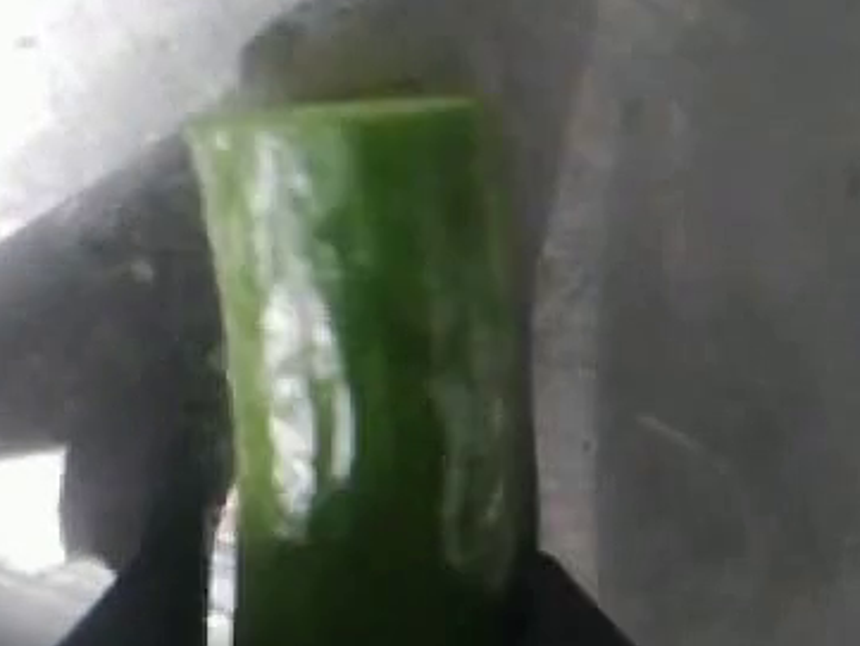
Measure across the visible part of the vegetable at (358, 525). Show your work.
Actual size ≈ 2.4 cm
Endpoints: (238, 530), (519, 520)
Size in pixels = √((519 − 238)² + (530 − 520)²) = 281 px
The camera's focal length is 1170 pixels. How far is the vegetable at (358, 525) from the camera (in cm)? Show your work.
Distance from the camera = focal length × actual size / size in pixels = 1170 × 2.4 / 281 = 10.0 cm
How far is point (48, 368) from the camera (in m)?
0.113
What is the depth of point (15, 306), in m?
0.111
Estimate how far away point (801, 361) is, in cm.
11.5
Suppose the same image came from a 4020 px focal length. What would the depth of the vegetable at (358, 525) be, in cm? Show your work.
Distance from the camera = focal length × actual size / size in pixels = 4020 × 2.4 / 281 = 34.3 cm
